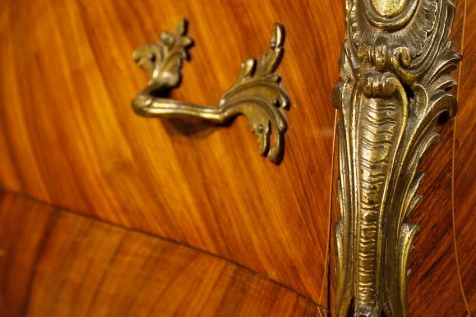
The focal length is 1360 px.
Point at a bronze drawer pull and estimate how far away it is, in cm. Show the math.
Position in the image: (232, 102)
Edges: (132, 58), (286, 109)
Size in the image = √((286 - 132)² + (109 - 58)²) = 162 px
Actual size ≈ 12.4 cm
Depth = focal length · actual size / size in the image = 1360 · 12.4 / 162 = 104.1 cm
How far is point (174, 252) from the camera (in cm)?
115.1
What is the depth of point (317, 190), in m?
0.98
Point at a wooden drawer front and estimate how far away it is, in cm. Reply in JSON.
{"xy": [94, 81], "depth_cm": 121.1}
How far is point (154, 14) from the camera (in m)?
1.14
